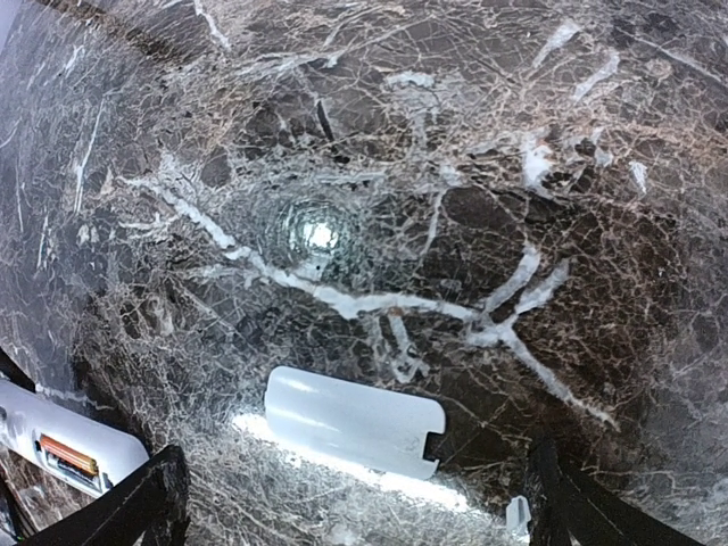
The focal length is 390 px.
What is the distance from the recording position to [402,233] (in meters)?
0.11

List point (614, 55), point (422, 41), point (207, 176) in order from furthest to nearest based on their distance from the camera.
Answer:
point (207, 176)
point (422, 41)
point (614, 55)

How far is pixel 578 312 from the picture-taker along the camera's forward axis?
3.62 inches

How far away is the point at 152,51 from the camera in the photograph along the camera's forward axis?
0.551 ft

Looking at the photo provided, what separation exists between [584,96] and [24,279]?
0.36m

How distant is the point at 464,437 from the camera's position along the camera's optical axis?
10.3cm

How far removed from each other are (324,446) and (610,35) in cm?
16.0

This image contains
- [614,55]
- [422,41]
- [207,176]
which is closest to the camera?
[614,55]

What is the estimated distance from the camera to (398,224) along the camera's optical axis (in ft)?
0.37

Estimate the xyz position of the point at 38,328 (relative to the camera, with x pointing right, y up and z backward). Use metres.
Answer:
(-0.227, -0.039, -0.216)

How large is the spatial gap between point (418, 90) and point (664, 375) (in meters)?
0.11

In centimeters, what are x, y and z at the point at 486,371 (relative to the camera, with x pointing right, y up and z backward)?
(3.7, -2.7, -10.2)

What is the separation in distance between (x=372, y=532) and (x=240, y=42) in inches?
7.74

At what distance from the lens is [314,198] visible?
0.12m

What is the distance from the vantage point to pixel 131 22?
18.3 centimetres

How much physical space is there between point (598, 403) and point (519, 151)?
0.07 metres

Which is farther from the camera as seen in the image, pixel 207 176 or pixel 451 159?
pixel 207 176

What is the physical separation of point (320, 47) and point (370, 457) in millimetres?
142

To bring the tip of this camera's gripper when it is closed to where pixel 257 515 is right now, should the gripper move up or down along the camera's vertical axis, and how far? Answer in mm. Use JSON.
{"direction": "down", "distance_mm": 45}

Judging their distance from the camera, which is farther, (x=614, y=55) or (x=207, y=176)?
(x=207, y=176)

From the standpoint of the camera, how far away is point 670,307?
0.265 feet

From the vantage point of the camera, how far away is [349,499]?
0.384 feet

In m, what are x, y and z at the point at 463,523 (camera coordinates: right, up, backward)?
(0.034, -0.078, -0.101)

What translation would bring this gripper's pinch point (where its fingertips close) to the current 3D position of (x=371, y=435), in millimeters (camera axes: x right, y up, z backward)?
(5, 3, -19)

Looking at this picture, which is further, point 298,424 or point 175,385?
point 175,385

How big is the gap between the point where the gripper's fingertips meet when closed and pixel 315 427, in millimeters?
30

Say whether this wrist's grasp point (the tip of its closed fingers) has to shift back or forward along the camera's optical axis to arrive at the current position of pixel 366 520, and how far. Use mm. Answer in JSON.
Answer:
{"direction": "forward", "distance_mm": 21}
